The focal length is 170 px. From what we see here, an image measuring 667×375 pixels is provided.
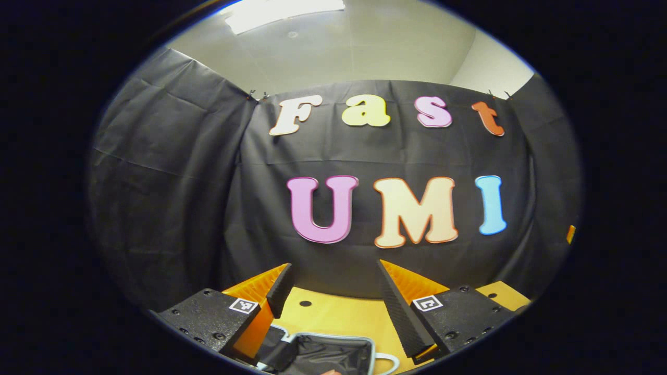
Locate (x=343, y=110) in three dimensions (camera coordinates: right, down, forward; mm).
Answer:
(49, -417, 697)

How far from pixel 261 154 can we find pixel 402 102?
75.5 cm

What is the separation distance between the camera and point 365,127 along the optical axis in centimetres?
64.1

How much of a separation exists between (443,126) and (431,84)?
13.81 inches

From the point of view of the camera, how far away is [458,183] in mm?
480

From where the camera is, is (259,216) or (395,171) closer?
(395,171)

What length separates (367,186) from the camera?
0.588 meters

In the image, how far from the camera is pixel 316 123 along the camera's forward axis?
28.55 inches

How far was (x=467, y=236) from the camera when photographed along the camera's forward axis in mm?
442

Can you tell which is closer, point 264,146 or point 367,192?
point 367,192

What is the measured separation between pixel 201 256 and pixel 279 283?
873mm

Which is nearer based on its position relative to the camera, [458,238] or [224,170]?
[458,238]

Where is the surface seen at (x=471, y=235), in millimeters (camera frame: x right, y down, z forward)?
(517, 195, 435)

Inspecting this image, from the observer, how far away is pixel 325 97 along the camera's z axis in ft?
2.524

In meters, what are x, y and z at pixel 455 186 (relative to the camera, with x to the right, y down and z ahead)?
(0.443, -0.014, 0.483)

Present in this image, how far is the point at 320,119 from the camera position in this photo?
724 millimetres

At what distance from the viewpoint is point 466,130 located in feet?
1.662

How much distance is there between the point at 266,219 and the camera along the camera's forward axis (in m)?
0.707

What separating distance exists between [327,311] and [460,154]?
2.759ft

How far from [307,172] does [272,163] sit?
208 mm

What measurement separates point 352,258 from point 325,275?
0.153 meters
